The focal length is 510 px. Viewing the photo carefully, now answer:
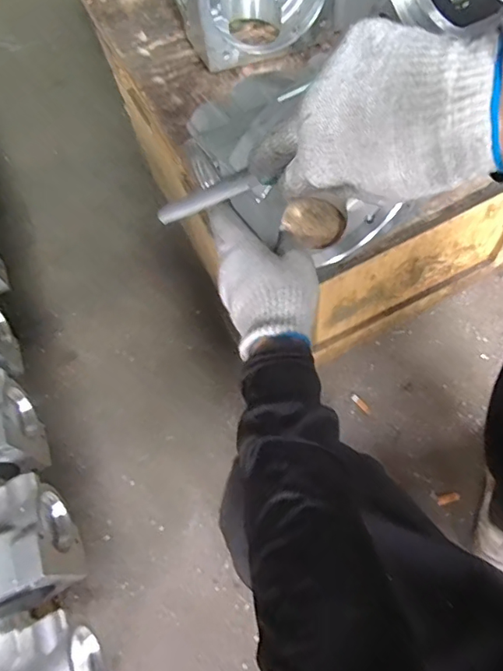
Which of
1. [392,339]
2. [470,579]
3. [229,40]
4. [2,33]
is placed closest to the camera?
[470,579]

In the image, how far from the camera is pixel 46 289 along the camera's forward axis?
3.629 ft

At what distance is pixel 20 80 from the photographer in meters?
1.403

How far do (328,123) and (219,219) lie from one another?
202 millimetres

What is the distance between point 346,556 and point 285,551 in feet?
0.116

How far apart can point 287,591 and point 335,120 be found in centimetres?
25.0

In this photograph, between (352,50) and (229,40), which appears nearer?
(352,50)

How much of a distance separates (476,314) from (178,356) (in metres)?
0.606

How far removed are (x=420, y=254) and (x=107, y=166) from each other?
0.782 metres

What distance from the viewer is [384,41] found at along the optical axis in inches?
9.07

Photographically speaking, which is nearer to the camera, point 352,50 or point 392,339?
point 352,50

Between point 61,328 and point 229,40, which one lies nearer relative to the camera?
point 229,40

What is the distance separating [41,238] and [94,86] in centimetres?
48.6

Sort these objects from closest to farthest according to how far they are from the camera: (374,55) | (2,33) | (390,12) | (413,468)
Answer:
(374,55) < (390,12) < (413,468) < (2,33)

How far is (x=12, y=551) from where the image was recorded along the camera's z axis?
625mm

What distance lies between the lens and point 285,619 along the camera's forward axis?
0.287 metres

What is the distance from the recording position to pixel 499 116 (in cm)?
20.7

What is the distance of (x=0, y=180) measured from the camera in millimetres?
1239

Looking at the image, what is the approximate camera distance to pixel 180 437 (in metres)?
0.979

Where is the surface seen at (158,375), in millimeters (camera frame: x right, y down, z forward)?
(-175, 73, 1019)

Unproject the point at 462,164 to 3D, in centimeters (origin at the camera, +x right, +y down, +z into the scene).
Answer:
(10.1, -8.2, 22.9)

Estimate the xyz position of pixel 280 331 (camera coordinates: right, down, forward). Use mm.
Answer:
(22, -4, 377)

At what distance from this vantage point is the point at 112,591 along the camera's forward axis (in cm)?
87.6
